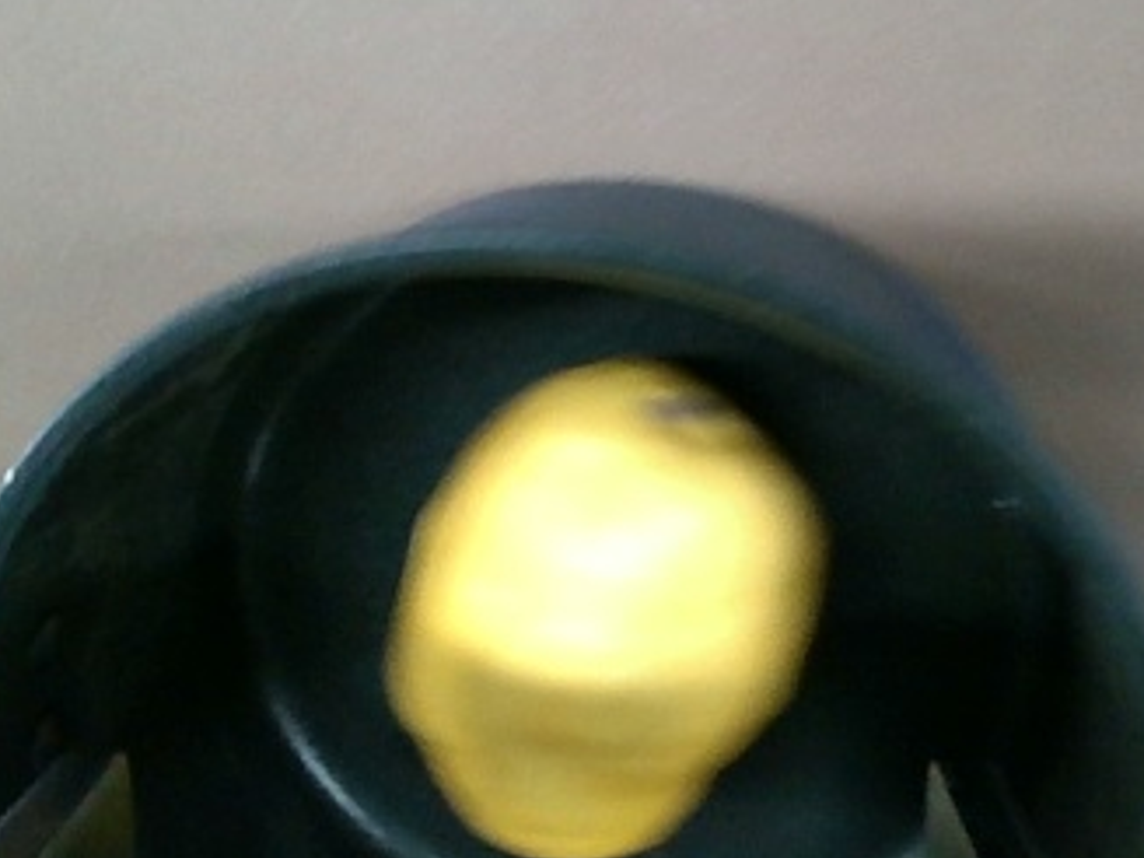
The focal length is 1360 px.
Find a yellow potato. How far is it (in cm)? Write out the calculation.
Pixel: (610, 586)
Edge pixels: (441, 787), (753, 427)
Size in the image = √((753 − 441)² + (787 − 427)²) = 476 px
Physical size ≈ 7.5 cm
Distance = focal length × physical size ÷ size in the image = 1360 × 7.5 ÷ 476 = 21.4 cm
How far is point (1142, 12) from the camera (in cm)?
22.0
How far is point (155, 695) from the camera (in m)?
0.239
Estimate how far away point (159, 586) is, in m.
0.237
